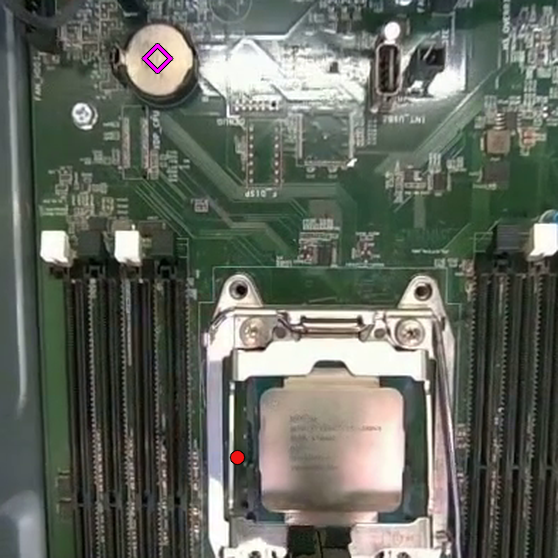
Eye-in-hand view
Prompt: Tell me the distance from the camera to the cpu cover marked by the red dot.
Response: 176 mm.

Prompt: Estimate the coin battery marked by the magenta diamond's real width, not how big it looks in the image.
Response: 24 mm.

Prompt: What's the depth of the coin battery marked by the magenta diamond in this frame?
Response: 160 mm.

